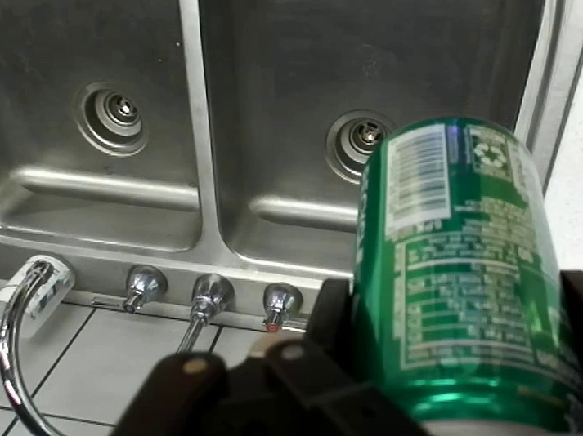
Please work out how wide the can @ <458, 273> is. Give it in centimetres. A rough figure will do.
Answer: 5 centimetres wide.
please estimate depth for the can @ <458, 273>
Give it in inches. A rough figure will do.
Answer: About 5 inches.
